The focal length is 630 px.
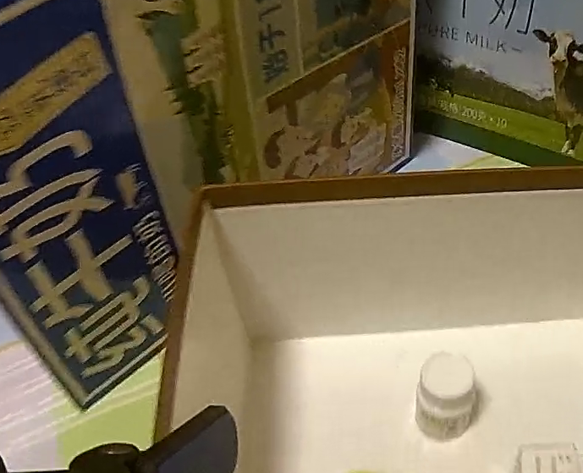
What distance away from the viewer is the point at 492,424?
0.298m

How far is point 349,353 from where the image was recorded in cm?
33.9

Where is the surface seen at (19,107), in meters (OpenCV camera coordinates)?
(-0.105, -0.049, 0.221)

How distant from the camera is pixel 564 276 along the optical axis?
0.990ft

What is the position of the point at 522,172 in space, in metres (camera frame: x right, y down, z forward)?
(0.098, -0.028, 0.256)

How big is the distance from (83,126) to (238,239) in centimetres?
8.9

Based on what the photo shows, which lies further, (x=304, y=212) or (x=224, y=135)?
(x=224, y=135)

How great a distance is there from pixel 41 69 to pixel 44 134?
1.05 inches

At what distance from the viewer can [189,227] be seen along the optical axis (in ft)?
0.855

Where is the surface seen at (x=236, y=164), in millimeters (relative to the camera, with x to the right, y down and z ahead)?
(-29, -37, 322)

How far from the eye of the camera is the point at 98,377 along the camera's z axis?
33.1 cm

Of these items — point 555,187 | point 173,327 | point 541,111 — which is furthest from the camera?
point 541,111

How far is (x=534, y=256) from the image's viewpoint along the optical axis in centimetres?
29.2

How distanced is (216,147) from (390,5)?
128 millimetres

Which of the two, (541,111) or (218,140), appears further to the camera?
(541,111)

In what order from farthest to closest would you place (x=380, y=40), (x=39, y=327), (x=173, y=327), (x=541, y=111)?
1. (x=541, y=111)
2. (x=380, y=40)
3. (x=39, y=327)
4. (x=173, y=327)

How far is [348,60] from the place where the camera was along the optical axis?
1.109 feet

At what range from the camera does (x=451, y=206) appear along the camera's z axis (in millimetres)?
270

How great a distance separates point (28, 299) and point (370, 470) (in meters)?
0.181

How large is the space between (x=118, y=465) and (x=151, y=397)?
254mm

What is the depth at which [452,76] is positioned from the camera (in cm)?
41.1

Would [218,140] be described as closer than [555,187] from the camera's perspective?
No

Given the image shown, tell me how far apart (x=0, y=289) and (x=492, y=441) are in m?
0.244
